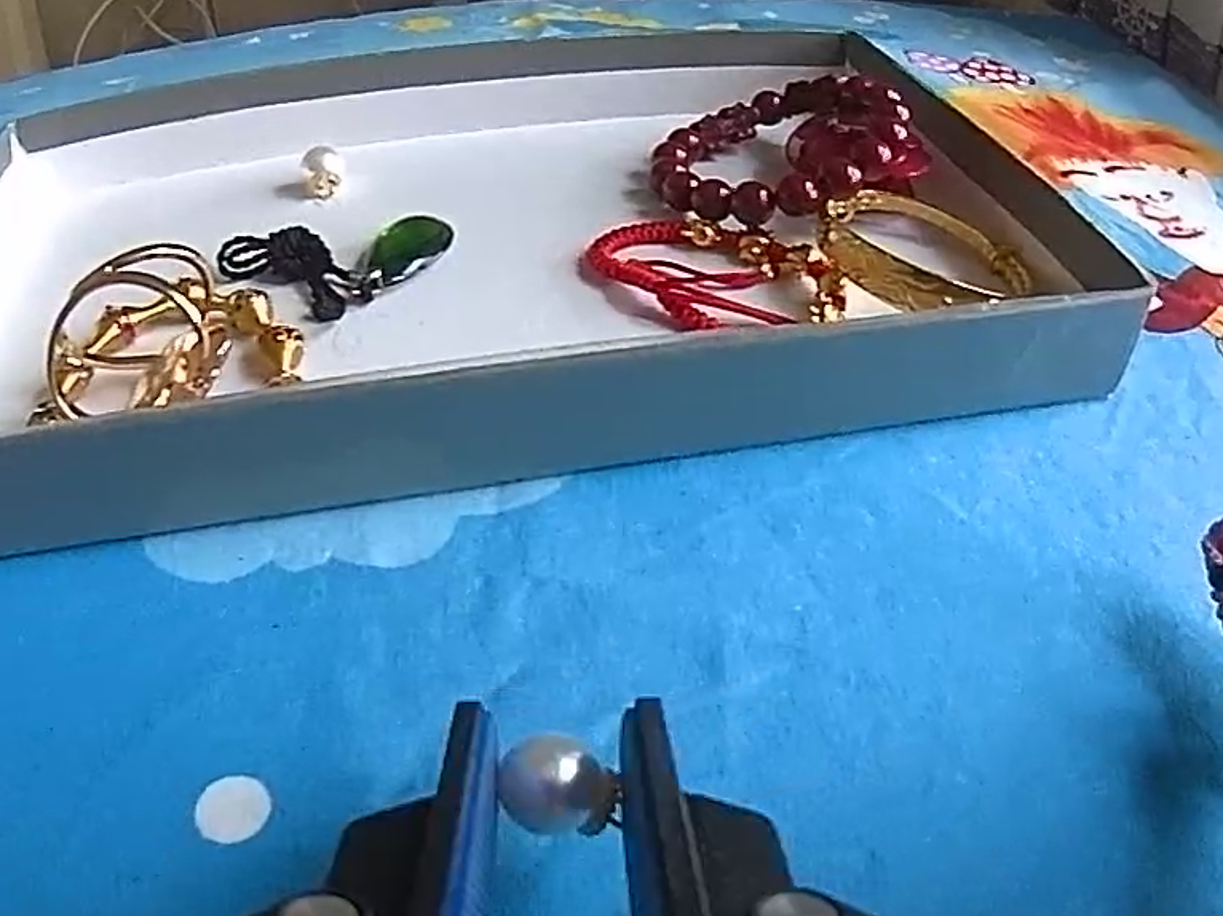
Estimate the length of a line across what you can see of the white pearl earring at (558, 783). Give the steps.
True size ≈ 1.3 cm
Edges: (558, 734), (558, 837)
Apparent size = 837 - 734 = 103 px
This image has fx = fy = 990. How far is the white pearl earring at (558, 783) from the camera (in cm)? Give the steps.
Distance = focal length * true size / apparent size = 990 * 1.3 / 103 = 12.5 cm
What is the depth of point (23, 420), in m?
0.208
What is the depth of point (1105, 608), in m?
0.174
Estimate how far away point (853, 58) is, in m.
0.315
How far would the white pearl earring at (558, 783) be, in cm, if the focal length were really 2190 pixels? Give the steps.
Distance = focal length * true size / apparent size = 2190 * 1.3 / 103 = 27.6 cm
